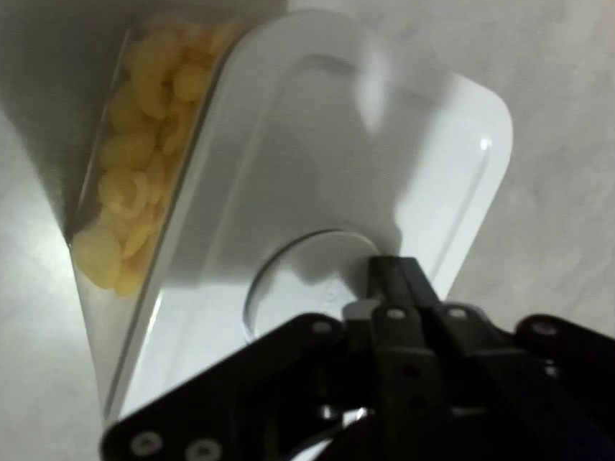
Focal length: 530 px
**Question:** Camera distance of the point at 63,16 in centimeters?
**Answer:** 23.8

**Question:** Tell me: the point at 588,140 or the point at 468,229, which is nearer the camera?
**Answer:** point at 468,229

**Question:** Find the distance between the point at 421,163 and the camera. Give it in centimeters.
**Answer:** 16.5

**Question:** How much distance lies between the point at 421,163 and the point at 468,229, point to point in centimeters?
**Answer:** 3.5

**Question:** Compute the depth difference, the point at 576,79 minus the point at 189,234. Give it in centimeters.
**Answer:** 28.5

